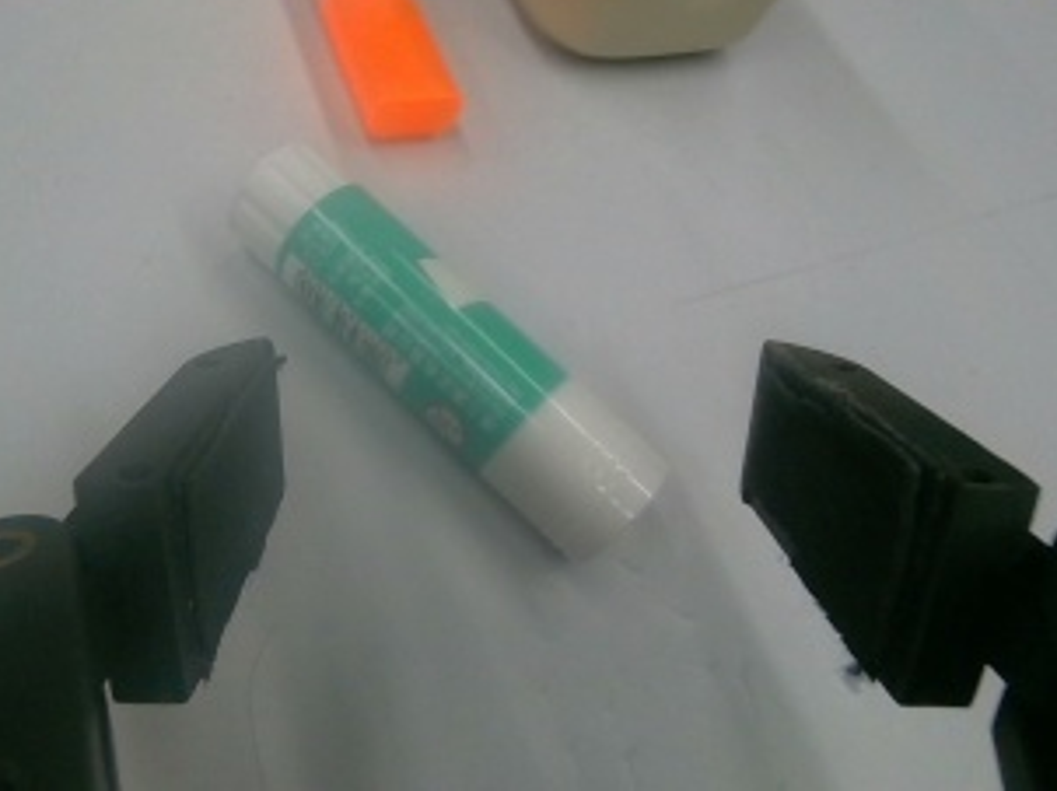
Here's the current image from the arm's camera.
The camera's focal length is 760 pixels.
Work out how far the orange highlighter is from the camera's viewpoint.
182 mm
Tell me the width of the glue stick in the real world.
25 mm
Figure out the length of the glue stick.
96 mm
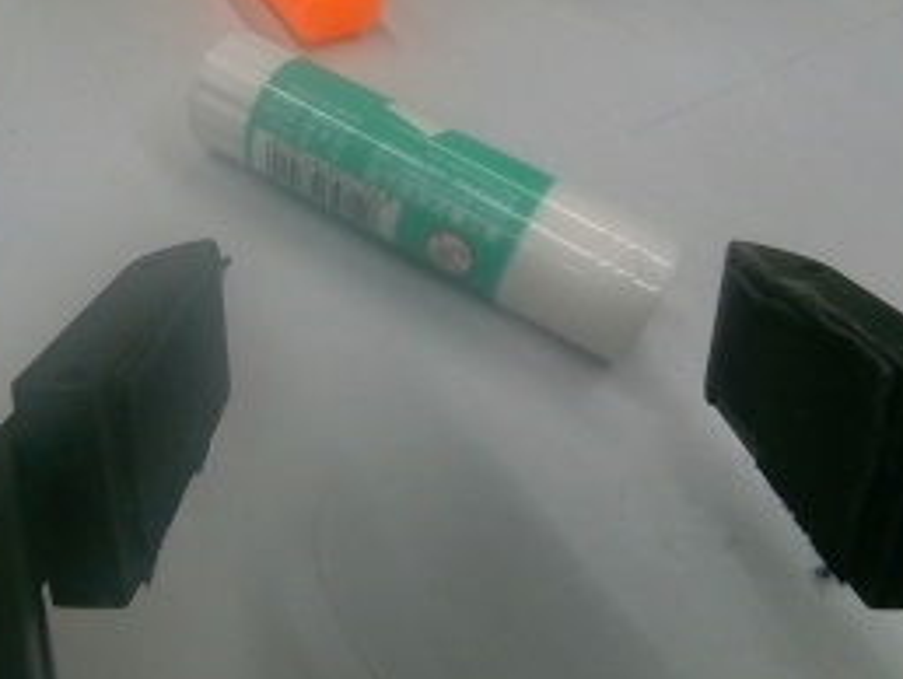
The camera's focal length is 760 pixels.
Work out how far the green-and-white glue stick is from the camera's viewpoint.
136 mm
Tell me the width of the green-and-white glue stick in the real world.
25 mm
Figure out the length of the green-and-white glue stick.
96 mm
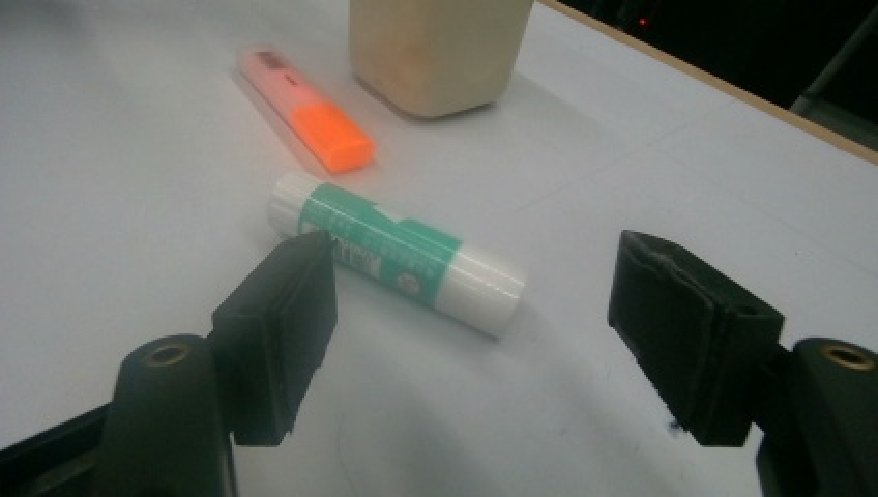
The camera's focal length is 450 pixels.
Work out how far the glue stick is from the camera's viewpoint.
152 mm
